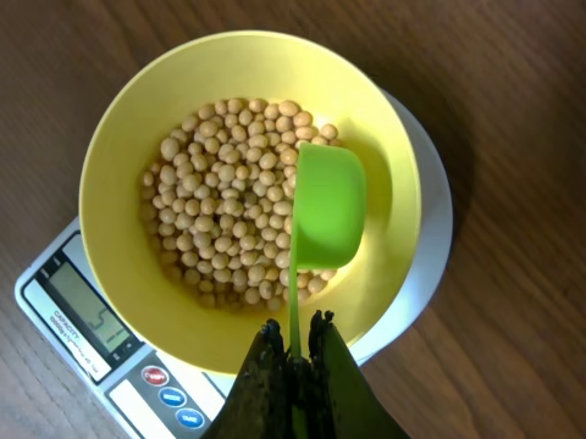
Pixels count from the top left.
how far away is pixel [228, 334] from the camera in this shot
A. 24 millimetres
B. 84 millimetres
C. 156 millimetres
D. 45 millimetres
C
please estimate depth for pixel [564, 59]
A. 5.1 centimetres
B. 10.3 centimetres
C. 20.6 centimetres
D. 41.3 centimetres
C
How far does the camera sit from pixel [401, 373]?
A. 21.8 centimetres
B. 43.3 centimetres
A
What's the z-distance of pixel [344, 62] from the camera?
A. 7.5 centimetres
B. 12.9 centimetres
B
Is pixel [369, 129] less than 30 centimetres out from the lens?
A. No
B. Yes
B
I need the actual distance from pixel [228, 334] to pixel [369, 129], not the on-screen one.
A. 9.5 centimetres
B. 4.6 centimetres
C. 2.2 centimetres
A
